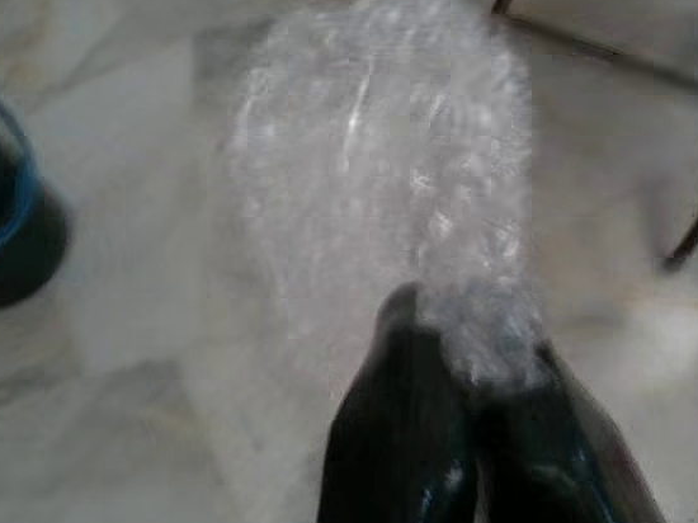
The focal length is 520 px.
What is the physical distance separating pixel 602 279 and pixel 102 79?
0.887 meters

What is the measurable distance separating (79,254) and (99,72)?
0.316 metres

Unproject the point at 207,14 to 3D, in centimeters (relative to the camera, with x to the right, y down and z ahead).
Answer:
(-24.8, -43.4, 91.6)

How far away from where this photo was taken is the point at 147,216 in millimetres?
830

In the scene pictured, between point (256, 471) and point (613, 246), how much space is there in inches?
24.91

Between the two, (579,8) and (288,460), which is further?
(579,8)

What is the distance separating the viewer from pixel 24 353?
0.804 meters

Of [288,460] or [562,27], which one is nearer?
[288,460]

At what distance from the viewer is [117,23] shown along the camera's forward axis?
3.006 feet

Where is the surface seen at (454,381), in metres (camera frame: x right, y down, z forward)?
(0.013, 0.015, 0.063)

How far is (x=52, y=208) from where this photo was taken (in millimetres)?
794

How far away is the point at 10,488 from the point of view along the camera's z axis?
0.758 meters

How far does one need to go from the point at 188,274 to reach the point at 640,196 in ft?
2.411

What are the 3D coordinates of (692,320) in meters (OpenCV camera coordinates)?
(0.534, 0.092, 0.764)

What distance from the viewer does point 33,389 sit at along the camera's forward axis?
2.591ft

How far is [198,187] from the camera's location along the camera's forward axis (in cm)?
83.5

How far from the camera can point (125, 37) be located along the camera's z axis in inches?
35.71

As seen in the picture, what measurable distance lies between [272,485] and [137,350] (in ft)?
0.960

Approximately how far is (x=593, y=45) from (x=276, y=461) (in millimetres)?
825

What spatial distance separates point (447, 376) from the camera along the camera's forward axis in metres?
0.063
